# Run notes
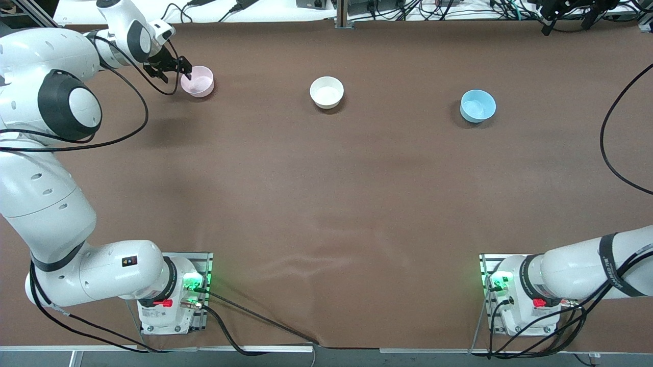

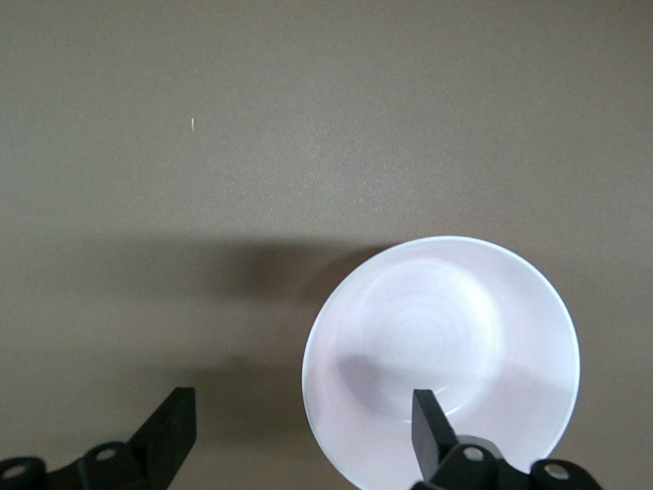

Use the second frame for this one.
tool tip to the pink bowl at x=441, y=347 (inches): 3
